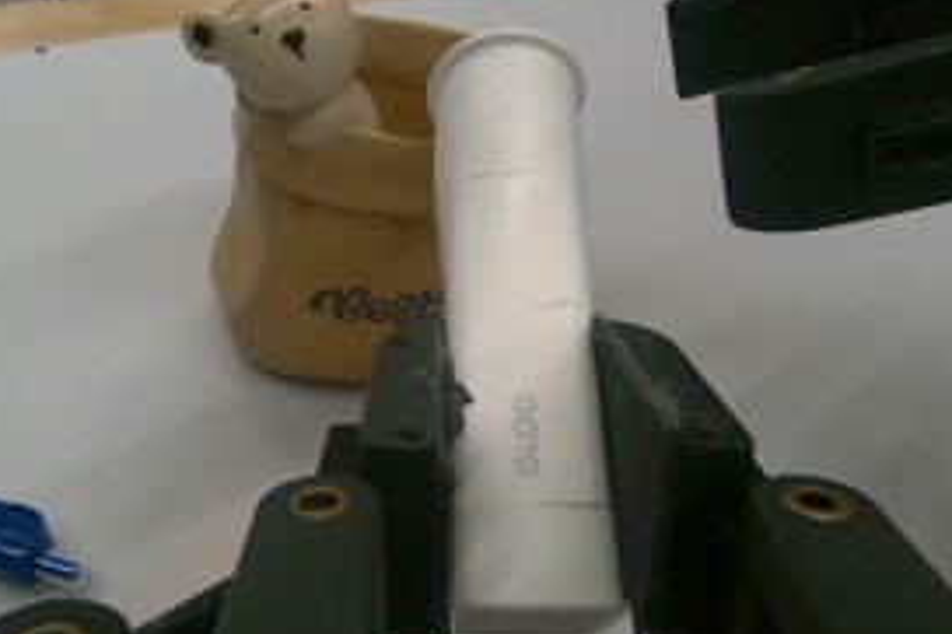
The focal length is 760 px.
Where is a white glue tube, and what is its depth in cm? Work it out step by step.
Location: (516, 331)
Edges: (448, 338), (588, 332)
Apparent size = sqrt((588 - 448)**2 + (338 - 332)**2) = 140 px
True size ~ 1.7 cm
Distance from the camera = focal length * true size / apparent size = 760 * 1.7 / 140 = 9.2 cm
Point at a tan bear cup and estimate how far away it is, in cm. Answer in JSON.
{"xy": [337, 232], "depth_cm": 17.5}
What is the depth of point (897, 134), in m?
0.104
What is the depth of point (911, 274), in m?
0.300
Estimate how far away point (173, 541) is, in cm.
17.3
